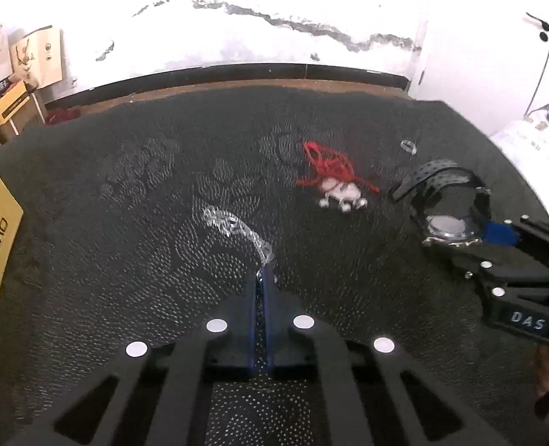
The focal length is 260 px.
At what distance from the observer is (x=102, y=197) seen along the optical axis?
0.184m

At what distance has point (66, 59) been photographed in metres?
0.848

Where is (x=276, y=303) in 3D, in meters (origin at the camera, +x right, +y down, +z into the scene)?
(0.001, 0.031, 0.096)

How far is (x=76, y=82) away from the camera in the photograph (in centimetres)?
99.2

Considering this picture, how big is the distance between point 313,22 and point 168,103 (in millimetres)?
1339

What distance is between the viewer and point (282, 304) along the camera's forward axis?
0.312 ft

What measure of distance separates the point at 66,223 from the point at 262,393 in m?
0.199

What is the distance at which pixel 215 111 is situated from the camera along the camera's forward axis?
0.890 feet

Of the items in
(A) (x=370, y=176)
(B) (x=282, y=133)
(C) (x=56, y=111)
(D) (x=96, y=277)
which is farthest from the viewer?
(C) (x=56, y=111)

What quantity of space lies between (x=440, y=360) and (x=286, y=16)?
1537 millimetres

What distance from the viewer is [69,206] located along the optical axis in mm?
174

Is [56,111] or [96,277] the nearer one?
[96,277]

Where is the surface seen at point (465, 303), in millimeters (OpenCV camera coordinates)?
(154, 66, 155)

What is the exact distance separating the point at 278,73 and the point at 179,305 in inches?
60.00

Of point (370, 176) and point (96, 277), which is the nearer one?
point (96, 277)

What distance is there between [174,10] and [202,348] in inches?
57.81

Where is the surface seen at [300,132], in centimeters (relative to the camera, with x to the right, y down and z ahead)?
(2.8, -9.5, 25.8)

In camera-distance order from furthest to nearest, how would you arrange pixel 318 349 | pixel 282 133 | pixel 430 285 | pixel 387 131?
pixel 387 131 → pixel 282 133 → pixel 430 285 → pixel 318 349

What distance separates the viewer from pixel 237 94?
0.301 m

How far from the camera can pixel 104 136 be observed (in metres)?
0.235

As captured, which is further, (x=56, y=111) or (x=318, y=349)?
(x=56, y=111)

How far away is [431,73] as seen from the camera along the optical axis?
1.245 meters

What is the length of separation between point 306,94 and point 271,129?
0.359 ft
